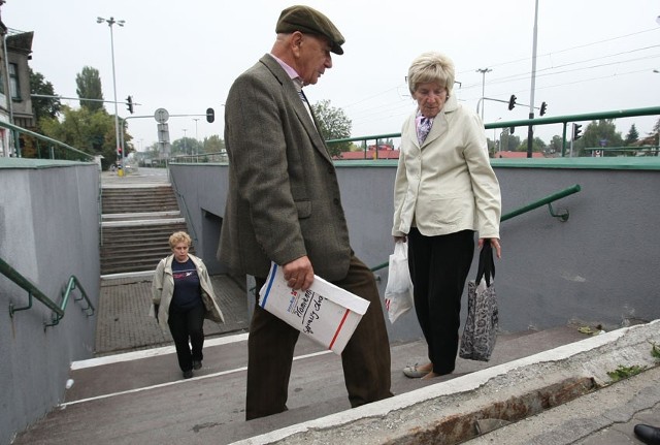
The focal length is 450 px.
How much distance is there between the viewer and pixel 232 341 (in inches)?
271

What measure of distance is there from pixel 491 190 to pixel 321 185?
0.97 meters

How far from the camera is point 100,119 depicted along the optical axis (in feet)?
165

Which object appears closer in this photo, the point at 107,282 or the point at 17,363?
the point at 17,363

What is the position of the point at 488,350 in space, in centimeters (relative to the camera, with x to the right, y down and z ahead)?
(79, 64, 226)

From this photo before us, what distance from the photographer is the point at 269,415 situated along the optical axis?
6.70ft

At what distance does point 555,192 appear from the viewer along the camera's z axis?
325cm

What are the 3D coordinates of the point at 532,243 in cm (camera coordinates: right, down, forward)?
(155, 16, 344)

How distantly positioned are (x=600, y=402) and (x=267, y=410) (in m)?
1.39

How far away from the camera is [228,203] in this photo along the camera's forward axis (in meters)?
1.85

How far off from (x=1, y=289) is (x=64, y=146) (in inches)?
242

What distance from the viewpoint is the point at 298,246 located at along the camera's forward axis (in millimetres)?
1607

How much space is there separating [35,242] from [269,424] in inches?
130

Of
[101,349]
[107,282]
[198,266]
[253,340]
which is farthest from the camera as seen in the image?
[107,282]

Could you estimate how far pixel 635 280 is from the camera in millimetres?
2736

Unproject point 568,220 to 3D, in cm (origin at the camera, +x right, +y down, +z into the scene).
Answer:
(166, -1, 312)

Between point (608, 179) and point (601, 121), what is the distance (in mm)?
621

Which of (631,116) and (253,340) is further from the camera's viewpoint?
(631,116)

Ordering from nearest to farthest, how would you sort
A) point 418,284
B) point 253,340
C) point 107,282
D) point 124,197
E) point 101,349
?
1. point 253,340
2. point 418,284
3. point 101,349
4. point 107,282
5. point 124,197

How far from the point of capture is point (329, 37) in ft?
5.81

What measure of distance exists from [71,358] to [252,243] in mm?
5184

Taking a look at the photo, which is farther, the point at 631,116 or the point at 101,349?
the point at 101,349

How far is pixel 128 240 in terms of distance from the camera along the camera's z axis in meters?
16.3
